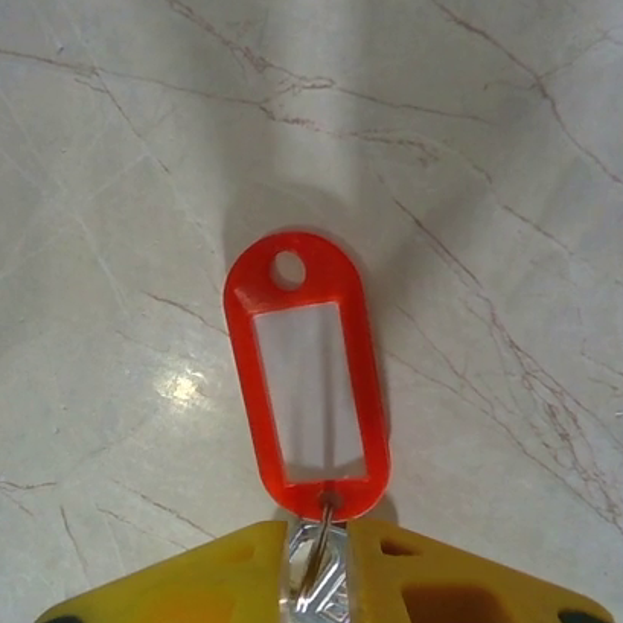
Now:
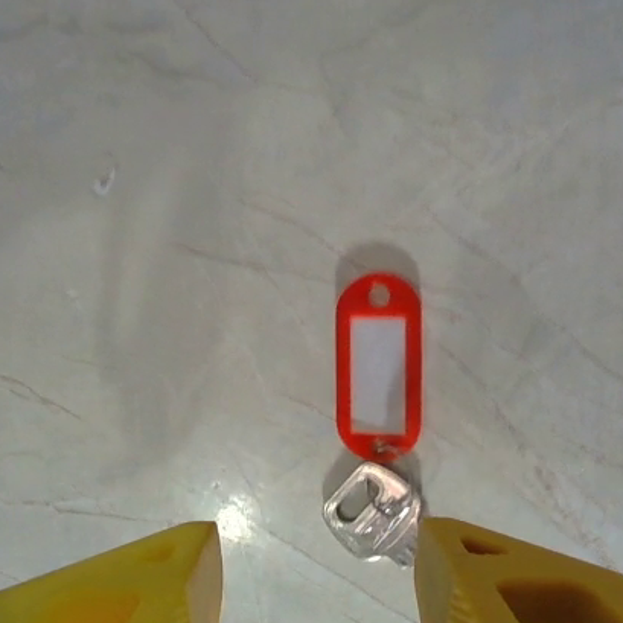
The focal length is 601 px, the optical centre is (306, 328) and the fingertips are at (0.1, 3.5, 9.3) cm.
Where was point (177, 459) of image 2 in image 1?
out of view
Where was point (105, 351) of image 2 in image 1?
out of view
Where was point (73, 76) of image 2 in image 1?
out of view
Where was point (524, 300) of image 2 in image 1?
[554, 122]
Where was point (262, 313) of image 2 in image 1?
[99, 153]
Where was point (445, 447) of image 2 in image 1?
[405, 375]
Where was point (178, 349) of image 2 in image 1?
out of view
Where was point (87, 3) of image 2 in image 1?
out of view
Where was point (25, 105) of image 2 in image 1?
out of view
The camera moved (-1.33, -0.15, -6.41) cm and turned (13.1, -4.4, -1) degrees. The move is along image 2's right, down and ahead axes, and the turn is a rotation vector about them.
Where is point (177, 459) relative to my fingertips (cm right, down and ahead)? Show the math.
Same point in image 1: out of view, so can't triangulate
Estimated depth: about 17.6 cm
Right of the camera = (x - centre x) * depth / focal length = (177 - 306) * 17.6 / 601 = -3.8 cm
Down from the camera = (y - centre y) * depth / focal length = (459 - 328) * 17.6 / 601 = 3.8 cm
From the fingertips = (right, down, depth) - fingertips = (-3.8, 3.8, 17.6) - (0.1, 3.5, 9.3) = (-3.9, 0.3, 8.3) cm
If I closed now, would that point be between the fingertips? no
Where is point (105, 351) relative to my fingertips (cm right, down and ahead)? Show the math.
Same point in image 1: out of view, so can't triangulate
Estimated depth: about 18.0 cm
Right of the camera = (x - centre x) * depth / focal length = (105 - 306) * 18.0 / 601 = -6.0 cm
Down from the camera = (y - centre y) * depth / focal length = (351 - 328) * 18.0 / 601 = 0.7 cm
From the fingertips = (right, down, depth) - fingertips = (-6.0, 0.7, 18.0) - (0.1, 3.5, 9.3) = (-6.1, -2.8, 8.7) cm
If I closed now, would that point be between the fingertips? no
